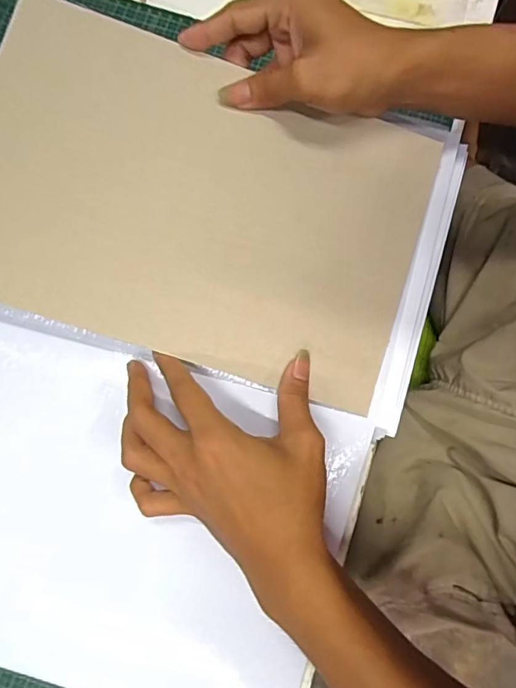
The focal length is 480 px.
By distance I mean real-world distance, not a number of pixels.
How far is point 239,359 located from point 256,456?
8.0cm

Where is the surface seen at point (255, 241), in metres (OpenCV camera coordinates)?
(0.000, -0.070, 0.338)

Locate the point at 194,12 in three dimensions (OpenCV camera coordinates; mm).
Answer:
(-55, -299, 457)

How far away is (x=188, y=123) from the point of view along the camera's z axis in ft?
1.13

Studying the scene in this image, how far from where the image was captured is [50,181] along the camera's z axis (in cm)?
33.7

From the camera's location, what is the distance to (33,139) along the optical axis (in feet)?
1.12

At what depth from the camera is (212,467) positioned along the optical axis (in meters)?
0.27

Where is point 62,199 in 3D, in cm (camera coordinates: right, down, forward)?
(-12.8, -9.5, 33.6)

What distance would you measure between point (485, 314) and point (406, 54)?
285 mm

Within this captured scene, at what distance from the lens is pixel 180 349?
0.33 meters

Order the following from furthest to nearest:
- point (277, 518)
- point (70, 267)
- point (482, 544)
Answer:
1. point (482, 544)
2. point (70, 267)
3. point (277, 518)

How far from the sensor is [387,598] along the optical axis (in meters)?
0.41

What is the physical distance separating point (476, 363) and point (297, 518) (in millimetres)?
285

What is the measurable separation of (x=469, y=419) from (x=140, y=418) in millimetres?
322

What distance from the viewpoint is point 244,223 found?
339mm

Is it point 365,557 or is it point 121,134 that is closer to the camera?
point 121,134

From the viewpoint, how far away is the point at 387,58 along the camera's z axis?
29.9 centimetres

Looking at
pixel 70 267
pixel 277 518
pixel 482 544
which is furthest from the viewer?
pixel 482 544

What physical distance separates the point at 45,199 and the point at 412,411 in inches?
15.17

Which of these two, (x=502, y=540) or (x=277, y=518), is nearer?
(x=277, y=518)

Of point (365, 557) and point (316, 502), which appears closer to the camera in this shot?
point (316, 502)

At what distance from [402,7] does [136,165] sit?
0.30 m

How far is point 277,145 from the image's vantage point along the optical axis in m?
0.34
